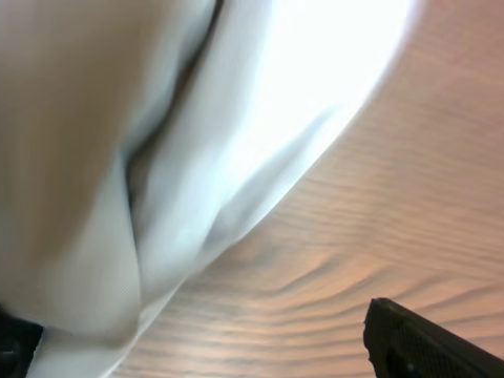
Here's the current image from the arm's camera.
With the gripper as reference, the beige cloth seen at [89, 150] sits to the left.
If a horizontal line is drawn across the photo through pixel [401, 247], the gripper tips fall below it.
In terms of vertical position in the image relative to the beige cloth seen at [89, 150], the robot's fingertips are further down.
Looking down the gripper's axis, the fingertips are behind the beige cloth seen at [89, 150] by 4.2 centimetres.
